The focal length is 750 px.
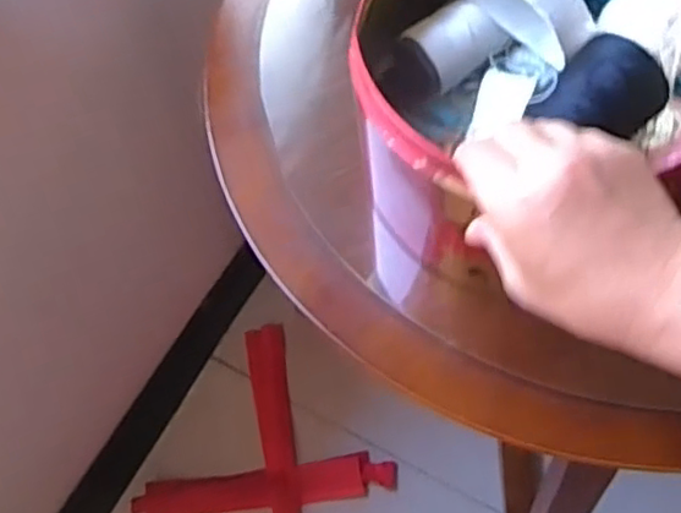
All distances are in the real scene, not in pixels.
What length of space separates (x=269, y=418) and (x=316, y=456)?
82mm

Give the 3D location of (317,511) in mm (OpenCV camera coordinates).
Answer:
(-30, 327, 959)

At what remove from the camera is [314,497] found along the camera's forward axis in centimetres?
96.6

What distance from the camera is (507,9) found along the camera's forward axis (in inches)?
17.19

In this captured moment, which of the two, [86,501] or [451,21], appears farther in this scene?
[86,501]

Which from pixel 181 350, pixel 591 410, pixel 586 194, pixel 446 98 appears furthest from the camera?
pixel 181 350

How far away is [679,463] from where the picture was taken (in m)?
0.397

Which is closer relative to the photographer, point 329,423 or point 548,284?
point 548,284

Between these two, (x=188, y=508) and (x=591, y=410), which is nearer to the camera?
(x=591, y=410)

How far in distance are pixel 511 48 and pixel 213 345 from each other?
71.7 centimetres

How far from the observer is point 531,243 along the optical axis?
0.961 feet

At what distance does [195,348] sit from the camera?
3.435 feet

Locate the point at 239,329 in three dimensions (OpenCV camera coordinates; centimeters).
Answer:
(-14.4, 10.5, 107.4)

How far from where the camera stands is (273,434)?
3.340 feet

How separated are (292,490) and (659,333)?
0.764 metres

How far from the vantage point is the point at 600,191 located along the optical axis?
0.286m

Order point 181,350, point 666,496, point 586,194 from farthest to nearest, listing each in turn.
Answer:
1. point 181,350
2. point 666,496
3. point 586,194

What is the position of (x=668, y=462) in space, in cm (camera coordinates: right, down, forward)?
(17.8, 11.2, 39.9)

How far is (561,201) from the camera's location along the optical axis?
285mm

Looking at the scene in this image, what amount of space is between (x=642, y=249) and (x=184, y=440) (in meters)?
0.842

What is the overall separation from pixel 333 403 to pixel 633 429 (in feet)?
2.159

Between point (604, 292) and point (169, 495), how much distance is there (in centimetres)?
81.4

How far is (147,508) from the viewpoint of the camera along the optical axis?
3.161 feet
